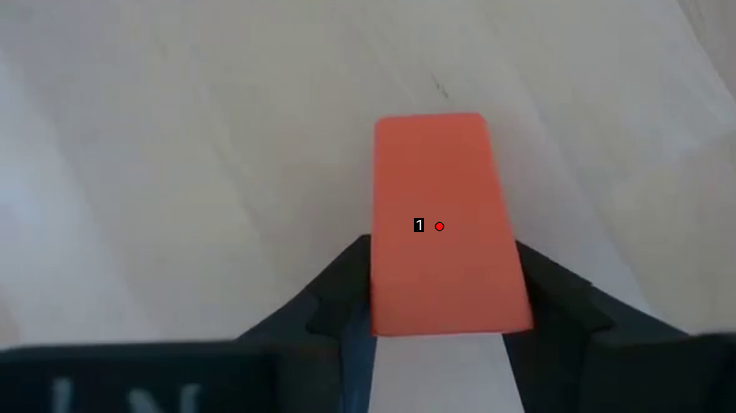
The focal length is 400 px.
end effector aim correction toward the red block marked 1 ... left 0 centimetres, then up 2 centimetres
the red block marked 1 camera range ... 8 centimetres
